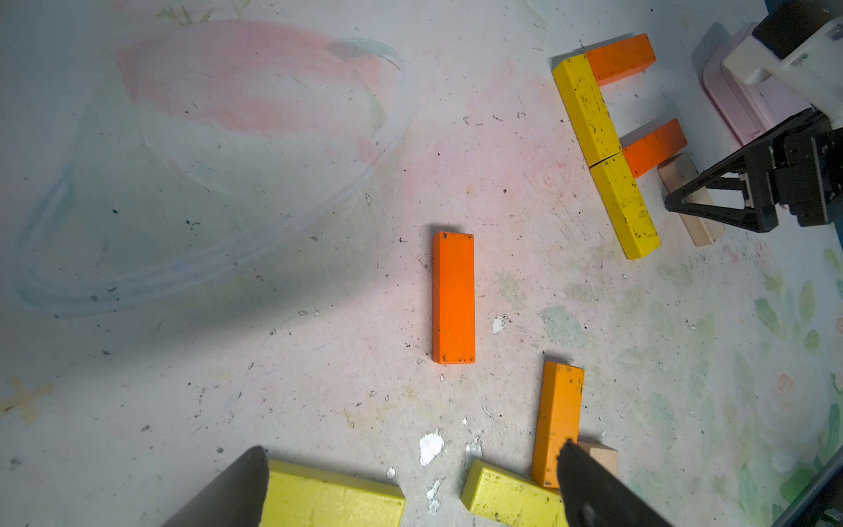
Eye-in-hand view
Should the jaws be shifted right to match up with the loose orange block at (454, 296)? -> yes
if the hand moves 30 centimetres straight ahead, does it still fall short of the loose orange block at (454, 296) -> no
